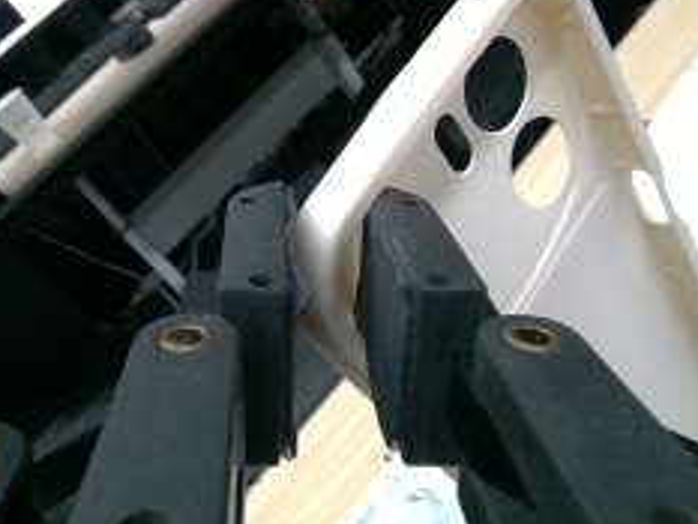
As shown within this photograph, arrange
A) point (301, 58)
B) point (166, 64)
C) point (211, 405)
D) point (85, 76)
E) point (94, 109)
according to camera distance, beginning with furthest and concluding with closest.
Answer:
point (301, 58) > point (85, 76) > point (94, 109) > point (166, 64) > point (211, 405)

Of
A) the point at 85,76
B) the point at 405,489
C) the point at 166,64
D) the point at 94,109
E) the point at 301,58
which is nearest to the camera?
the point at 405,489

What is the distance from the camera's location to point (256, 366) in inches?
3.33

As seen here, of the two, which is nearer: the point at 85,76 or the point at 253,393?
the point at 253,393

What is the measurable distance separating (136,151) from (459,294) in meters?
1.67

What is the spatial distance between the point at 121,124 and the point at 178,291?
2.544ft

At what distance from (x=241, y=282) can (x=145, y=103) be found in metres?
0.94

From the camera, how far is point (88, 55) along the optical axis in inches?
53.03

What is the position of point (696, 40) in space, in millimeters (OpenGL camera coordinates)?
(277, 178, -544)

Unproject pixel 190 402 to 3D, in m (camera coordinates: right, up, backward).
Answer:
(-0.016, -0.014, -0.064)

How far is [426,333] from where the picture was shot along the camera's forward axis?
0.275 feet

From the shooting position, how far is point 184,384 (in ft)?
0.22

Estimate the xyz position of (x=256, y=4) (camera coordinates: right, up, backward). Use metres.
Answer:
(-0.152, 0.418, -1.034)

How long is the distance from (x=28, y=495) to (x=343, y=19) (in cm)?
185.4

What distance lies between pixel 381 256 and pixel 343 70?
172.7 cm

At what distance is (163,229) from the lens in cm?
161.7

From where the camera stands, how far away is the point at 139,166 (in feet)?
5.30

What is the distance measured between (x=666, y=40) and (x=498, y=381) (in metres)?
0.59

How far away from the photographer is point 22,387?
1623 millimetres

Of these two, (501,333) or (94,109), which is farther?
(94,109)

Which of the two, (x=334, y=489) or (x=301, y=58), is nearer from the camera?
(x=334, y=489)

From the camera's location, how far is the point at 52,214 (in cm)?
159.3

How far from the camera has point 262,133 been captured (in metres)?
1.73
